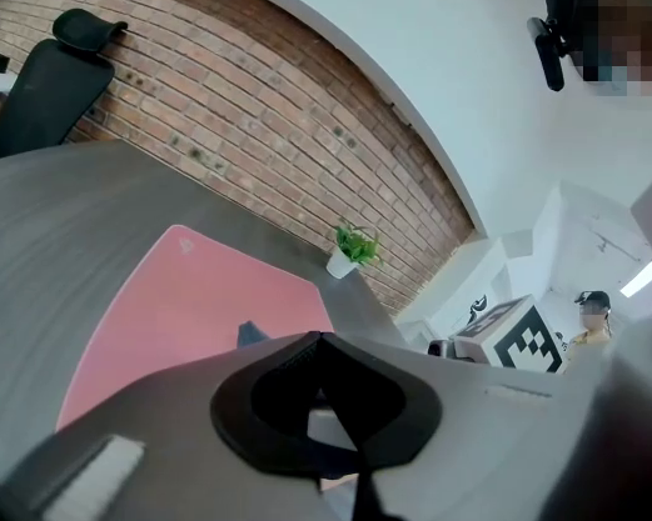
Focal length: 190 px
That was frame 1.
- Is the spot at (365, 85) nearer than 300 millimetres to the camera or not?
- No.
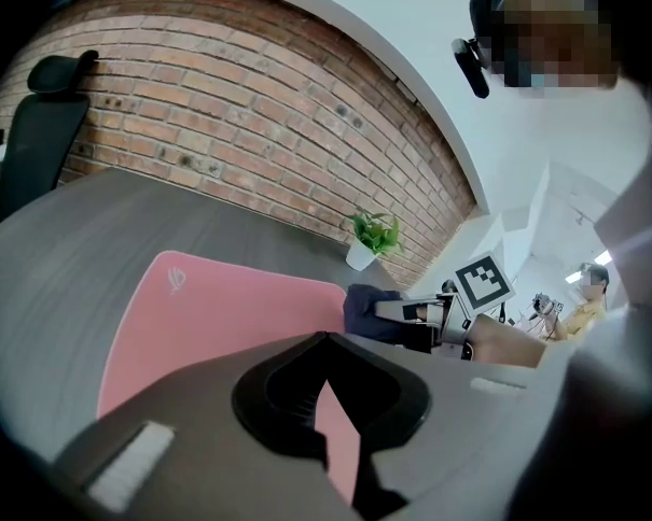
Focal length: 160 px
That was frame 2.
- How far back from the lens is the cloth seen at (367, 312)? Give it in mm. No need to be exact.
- Approximately 257 millimetres.
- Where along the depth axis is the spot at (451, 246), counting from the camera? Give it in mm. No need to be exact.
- Approximately 1041 millimetres.
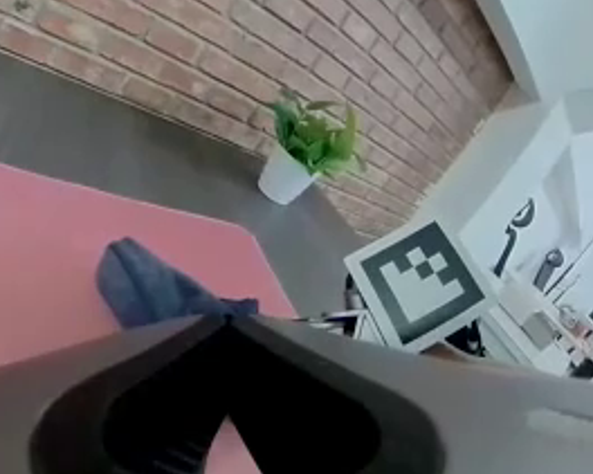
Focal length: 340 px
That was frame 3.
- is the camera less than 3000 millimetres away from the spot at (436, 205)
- Yes.
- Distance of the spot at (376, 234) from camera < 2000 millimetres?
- Yes.
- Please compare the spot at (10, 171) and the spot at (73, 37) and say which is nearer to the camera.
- The spot at (10, 171).
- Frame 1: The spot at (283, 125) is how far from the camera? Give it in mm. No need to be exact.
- Approximately 551 millimetres.
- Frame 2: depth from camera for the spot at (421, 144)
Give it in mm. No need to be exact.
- Approximately 552 millimetres.
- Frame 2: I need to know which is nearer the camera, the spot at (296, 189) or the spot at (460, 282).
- The spot at (460, 282).
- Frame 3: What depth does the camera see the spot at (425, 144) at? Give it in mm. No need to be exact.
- Approximately 1131 millimetres.
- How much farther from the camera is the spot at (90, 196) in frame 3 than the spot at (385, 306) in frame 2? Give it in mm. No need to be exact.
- 95 millimetres.
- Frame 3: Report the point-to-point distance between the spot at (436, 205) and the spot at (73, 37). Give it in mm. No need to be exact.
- Approximately 1336 millimetres.
